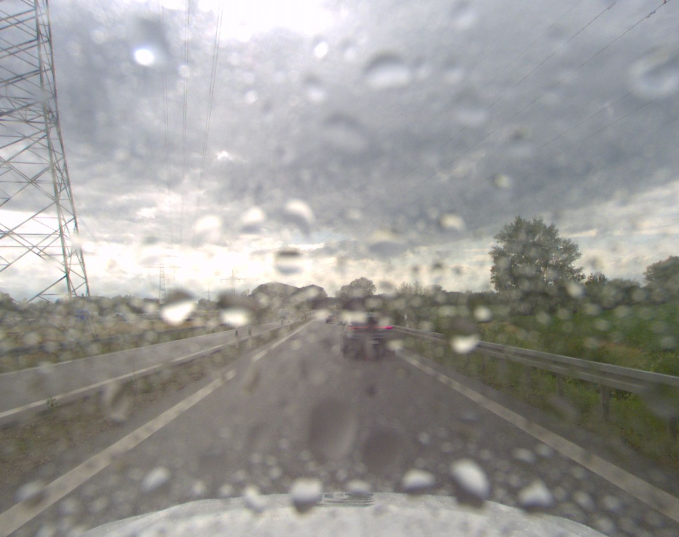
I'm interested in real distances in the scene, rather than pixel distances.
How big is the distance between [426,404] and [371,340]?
7.41 meters

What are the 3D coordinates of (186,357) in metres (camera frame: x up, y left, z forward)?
(-3.38, 5.89, 18.15)

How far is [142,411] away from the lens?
7.75 m

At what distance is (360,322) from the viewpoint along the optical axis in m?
15.2

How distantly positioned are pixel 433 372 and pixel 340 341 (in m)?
3.98

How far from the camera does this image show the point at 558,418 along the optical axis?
21.8 feet

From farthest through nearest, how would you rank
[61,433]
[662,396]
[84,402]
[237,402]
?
[84,402] → [237,402] → [61,433] → [662,396]

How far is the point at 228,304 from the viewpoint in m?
22.5

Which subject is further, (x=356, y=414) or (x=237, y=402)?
(x=237, y=402)

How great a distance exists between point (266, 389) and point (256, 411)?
1872 mm

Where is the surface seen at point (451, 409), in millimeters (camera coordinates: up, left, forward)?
(-2169, -1711, 7419)

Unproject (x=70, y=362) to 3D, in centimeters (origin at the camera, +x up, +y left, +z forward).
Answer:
(-383, 1110, 1937)

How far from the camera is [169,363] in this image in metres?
16.0

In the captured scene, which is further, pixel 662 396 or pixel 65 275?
pixel 65 275

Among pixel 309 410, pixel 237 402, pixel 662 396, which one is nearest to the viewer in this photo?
pixel 662 396

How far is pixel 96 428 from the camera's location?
6.73 m

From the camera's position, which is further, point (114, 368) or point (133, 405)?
point (114, 368)

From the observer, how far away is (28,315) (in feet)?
122

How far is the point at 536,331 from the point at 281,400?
8.51 m

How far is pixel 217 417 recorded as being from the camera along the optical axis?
22.6ft

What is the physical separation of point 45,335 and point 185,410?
36.3 metres

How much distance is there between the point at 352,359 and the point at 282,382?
4896 mm

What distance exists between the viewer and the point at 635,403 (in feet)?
24.5
